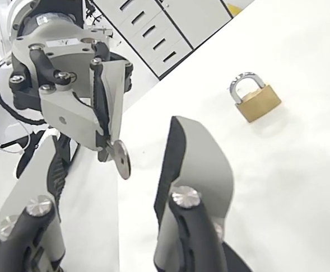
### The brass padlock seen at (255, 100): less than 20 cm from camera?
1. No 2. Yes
1. No

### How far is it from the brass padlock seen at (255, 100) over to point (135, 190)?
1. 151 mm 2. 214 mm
2. 214 mm

